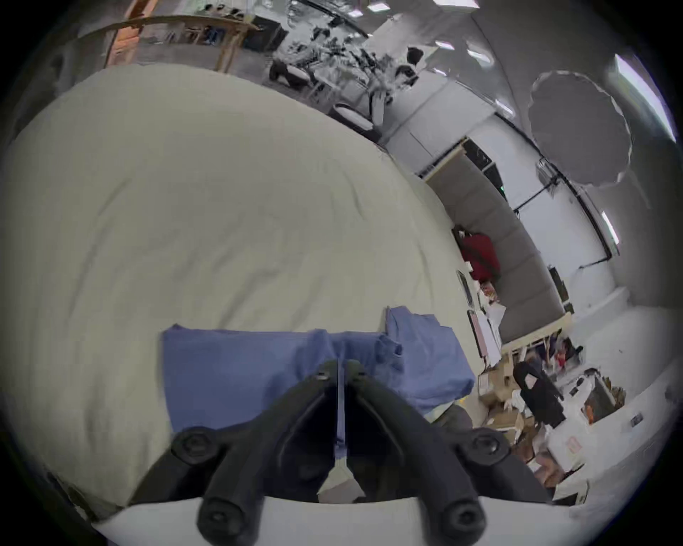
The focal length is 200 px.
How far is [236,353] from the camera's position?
0.505ft

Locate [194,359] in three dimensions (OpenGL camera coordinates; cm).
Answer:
(-12.2, -7.2, -12.9)

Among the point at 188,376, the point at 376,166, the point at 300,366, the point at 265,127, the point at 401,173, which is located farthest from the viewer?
the point at 401,173

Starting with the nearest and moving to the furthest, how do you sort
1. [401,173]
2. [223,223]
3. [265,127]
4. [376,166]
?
[223,223] → [265,127] → [376,166] → [401,173]

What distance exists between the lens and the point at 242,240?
21.8 centimetres

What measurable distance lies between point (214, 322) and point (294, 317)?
85 mm

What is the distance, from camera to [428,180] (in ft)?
3.970

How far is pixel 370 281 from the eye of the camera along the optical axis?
1.069 ft

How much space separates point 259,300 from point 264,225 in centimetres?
10.5

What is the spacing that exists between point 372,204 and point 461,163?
99.6 centimetres

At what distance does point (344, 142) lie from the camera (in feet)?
2.134

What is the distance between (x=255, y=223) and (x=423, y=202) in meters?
0.833

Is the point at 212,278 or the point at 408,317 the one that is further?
the point at 408,317

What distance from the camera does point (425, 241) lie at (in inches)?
23.45

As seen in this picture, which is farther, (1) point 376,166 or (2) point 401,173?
(2) point 401,173

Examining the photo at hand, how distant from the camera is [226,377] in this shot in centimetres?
13.7

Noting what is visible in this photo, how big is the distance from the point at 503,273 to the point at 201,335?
111.8 cm

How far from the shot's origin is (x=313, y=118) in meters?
0.619

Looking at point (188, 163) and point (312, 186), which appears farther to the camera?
point (312, 186)

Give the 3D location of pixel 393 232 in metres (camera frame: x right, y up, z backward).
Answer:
(0.124, 0.099, -0.473)

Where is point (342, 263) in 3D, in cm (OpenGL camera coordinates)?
(0.1, 1.5, -30.5)

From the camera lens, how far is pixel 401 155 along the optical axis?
8.959 ft
